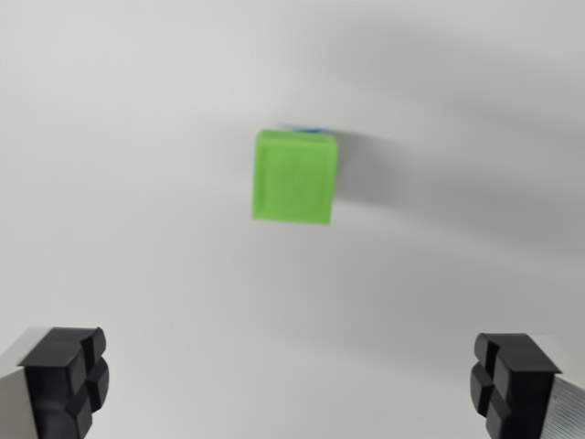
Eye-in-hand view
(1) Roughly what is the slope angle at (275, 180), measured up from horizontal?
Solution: 2°
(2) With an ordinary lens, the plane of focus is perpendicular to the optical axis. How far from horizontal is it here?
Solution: 17°
